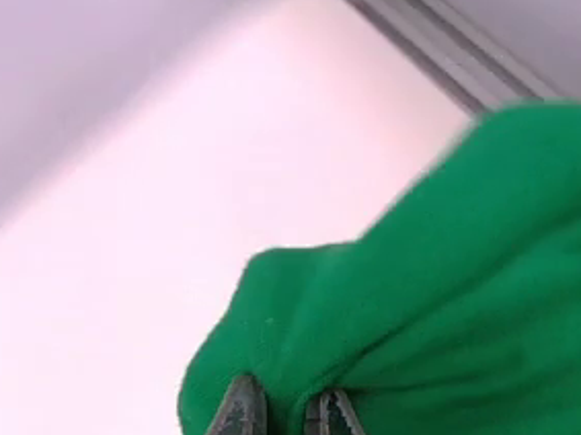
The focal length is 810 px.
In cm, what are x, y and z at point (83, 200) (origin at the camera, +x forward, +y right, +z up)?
(66.6, -16.9, 1.3)

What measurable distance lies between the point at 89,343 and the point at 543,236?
0.47 meters

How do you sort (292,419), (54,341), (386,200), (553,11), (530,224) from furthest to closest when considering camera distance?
(54,341), (386,200), (553,11), (530,224), (292,419)

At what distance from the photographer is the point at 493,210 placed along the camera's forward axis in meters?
0.17

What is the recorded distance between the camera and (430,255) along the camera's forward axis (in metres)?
0.16

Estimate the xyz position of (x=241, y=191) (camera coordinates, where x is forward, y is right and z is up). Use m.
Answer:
(0.596, -0.036, 0.018)

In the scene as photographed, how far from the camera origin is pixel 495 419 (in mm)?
155

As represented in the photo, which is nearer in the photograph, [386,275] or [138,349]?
[386,275]

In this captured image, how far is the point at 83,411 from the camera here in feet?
1.84

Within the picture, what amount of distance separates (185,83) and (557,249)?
1.776 feet

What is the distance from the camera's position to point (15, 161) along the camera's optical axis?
2.155 ft

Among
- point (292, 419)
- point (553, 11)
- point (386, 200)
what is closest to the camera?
point (292, 419)

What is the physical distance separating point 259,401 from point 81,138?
58.2cm

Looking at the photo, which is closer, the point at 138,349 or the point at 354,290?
the point at 354,290

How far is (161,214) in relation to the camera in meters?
0.62

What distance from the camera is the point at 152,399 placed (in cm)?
54.1

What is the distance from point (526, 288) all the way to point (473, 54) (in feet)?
1.43

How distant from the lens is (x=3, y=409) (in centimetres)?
59.3

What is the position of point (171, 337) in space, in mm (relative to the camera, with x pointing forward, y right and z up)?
(559, -83, -84)

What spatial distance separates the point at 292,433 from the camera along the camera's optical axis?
0.368ft

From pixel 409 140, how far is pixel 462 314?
411mm

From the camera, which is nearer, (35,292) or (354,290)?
(354,290)

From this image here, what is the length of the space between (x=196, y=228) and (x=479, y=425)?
458mm
